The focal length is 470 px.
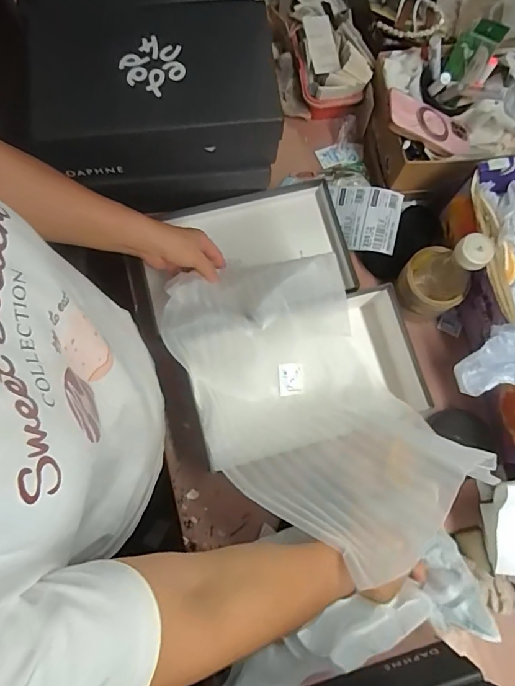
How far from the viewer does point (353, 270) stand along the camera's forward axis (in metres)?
0.71

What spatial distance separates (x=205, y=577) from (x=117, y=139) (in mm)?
492

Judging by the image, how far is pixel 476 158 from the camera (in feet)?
2.12

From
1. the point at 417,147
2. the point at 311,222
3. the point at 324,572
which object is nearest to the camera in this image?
the point at 324,572

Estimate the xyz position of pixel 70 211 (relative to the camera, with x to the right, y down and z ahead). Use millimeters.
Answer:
(-197, -138, 492)

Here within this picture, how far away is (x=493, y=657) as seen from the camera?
596mm

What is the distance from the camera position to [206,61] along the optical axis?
58.2cm

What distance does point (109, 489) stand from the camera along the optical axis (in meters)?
0.43

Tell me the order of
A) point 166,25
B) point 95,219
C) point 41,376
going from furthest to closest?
point 166,25
point 95,219
point 41,376

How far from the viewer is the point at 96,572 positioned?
0.909ft

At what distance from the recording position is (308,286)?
588 millimetres

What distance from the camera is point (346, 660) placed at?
467 millimetres

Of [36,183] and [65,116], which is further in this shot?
[65,116]

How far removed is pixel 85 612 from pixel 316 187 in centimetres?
64.4

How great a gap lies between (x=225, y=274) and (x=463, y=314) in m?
0.36

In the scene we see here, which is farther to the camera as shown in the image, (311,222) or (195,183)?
(311,222)

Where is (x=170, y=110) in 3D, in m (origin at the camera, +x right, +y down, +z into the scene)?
(-0.104, -0.280, 0.561)

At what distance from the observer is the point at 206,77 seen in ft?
1.89

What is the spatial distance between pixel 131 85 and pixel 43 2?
15.6cm

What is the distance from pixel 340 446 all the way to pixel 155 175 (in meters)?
0.43

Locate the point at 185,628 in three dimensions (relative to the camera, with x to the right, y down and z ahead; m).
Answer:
(-0.047, 0.187, 0.306)

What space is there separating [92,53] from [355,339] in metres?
0.52

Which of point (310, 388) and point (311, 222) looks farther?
point (311, 222)
